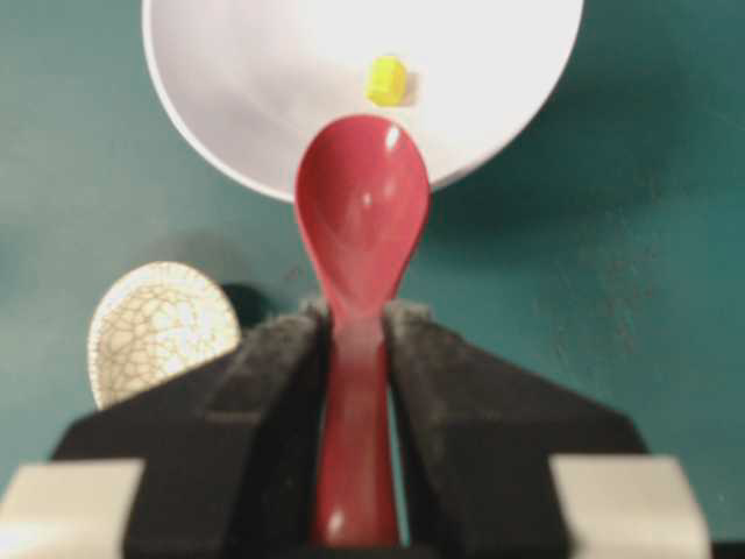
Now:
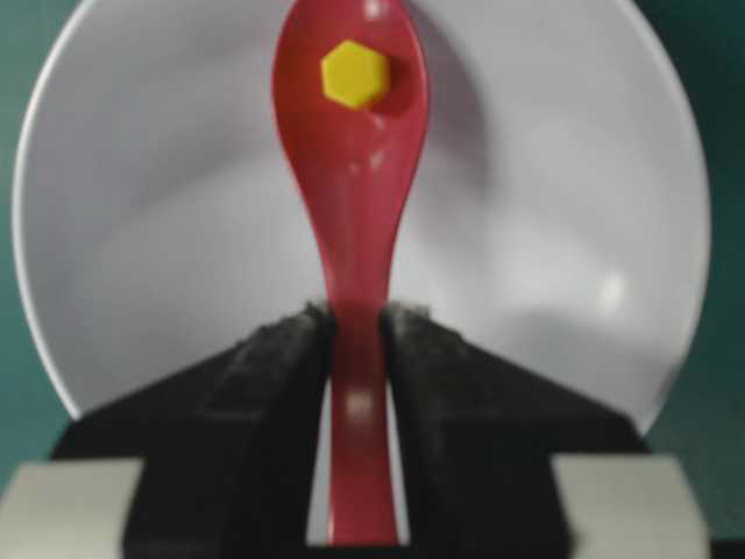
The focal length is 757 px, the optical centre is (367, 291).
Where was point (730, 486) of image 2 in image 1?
[649, 221]
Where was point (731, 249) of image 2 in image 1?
[628, 56]
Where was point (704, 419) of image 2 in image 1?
[625, 174]
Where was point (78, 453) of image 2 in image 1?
on the gripper
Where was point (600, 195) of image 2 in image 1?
out of view
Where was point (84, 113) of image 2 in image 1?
out of view
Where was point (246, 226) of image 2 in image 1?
[296, 51]
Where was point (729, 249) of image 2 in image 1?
[626, 57]
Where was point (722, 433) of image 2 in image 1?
[638, 183]
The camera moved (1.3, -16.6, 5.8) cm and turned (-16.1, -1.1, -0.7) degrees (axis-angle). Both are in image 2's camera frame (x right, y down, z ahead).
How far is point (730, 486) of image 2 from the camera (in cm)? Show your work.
Match in image 1: (649, 221)
Lens distortion: small
Without the rotation = (649, 221) rotated by (16.1, 1.1, 0.7) degrees = (688, -3)
Shift in y = -3 − 486 = -489 px
Pixels from centre = -3 − 291 = -294 px
Depth = (focal length × move down − pixels from centre × move ahead) / shift = (757 × (-16.6) − (-294) × 5.8) / (-489) = (-12566.2 − (-1705.2)) / (-489) = -10861 / (-489) = 22.2 cm
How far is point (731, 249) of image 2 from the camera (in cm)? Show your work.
Match in image 1: (628, 56)
Lens distortion: small
Without the rotation = (628, 56) rotated by (16.1, 1.1, 0.7) degrees = (688, -206)
Shift in y = -206 − 249 = -455 px
Pixels from centre = -206 − 291 = -497 px
Depth = (focal length × move down − pixels from centre × move ahead) / shift = (757 × (-16.6) − (-497) × 5.8) / (-455) = (-12566.2 − (-2882.6)) / (-455) = -9683.6 / (-455) = 21.3 cm
